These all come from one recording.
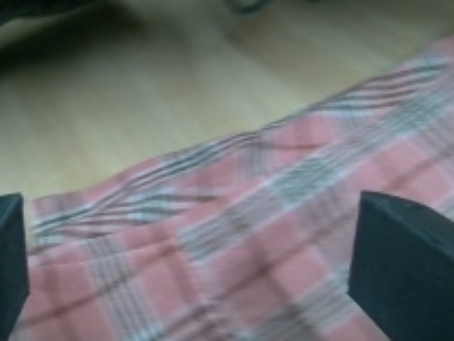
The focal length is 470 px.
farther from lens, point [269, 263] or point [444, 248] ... Point [269, 263].
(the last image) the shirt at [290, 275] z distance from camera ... 13 cm.
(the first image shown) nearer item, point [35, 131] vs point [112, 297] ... Point [112, 297].
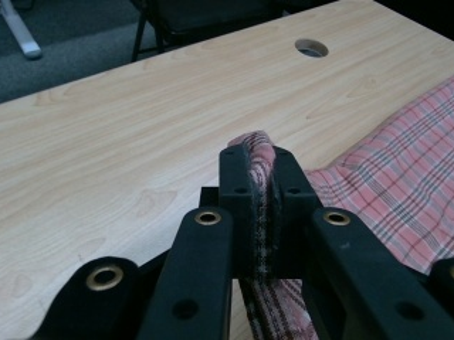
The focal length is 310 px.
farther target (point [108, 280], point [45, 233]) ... Point [45, 233].
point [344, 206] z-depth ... 26 cm.
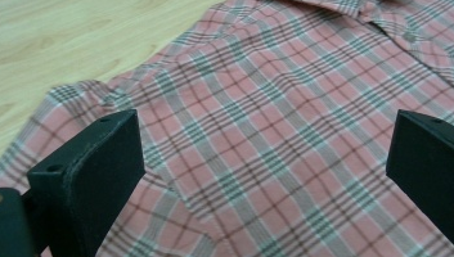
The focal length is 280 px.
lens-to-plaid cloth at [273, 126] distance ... 19 cm.
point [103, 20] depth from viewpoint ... 27 cm.
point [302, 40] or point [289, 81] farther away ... Point [302, 40].
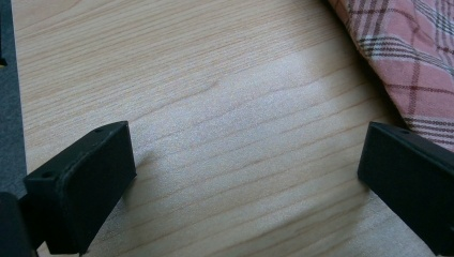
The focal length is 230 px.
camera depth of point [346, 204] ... 9 cm.
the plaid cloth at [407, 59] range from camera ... 9 cm.
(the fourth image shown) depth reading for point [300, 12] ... 14 cm.
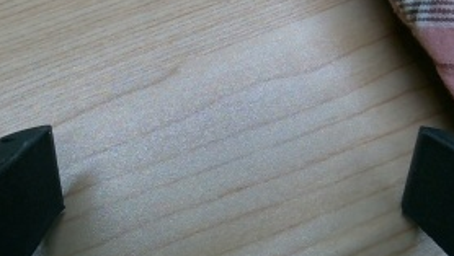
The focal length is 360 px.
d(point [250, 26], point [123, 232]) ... 8 cm.
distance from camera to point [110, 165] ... 10 cm.
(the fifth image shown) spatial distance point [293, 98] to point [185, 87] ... 3 cm.
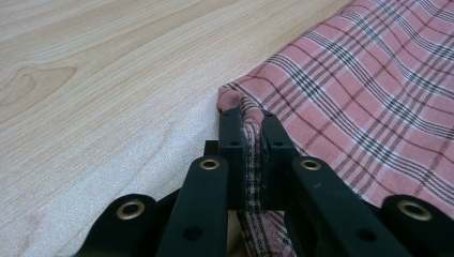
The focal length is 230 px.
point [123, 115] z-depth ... 12 cm.
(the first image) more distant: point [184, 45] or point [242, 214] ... Point [184, 45].
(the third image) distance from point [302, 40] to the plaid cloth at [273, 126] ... 9 cm.
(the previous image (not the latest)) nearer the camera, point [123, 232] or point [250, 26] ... Point [123, 232].
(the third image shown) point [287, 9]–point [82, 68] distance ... 18 cm.
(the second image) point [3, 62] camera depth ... 136 cm.
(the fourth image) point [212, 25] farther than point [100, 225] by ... 6 cm.
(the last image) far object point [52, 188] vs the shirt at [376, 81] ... The shirt at [376, 81].
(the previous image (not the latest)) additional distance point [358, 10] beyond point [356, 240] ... 3 cm.
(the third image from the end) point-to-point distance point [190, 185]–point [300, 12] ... 11 cm.
